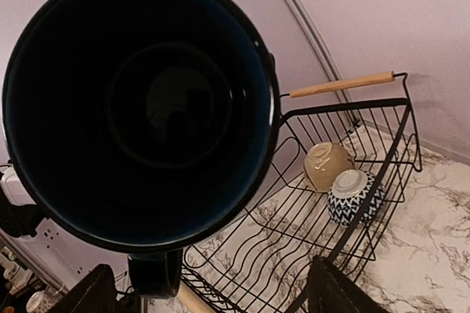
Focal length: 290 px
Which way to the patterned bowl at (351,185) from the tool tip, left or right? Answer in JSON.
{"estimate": "right"}
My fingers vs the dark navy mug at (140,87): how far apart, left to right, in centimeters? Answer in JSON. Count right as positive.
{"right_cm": -3.3}
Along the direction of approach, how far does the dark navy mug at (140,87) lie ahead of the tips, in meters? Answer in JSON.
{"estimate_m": 0.071}
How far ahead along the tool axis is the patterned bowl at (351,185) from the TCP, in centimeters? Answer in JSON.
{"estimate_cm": 29.2}
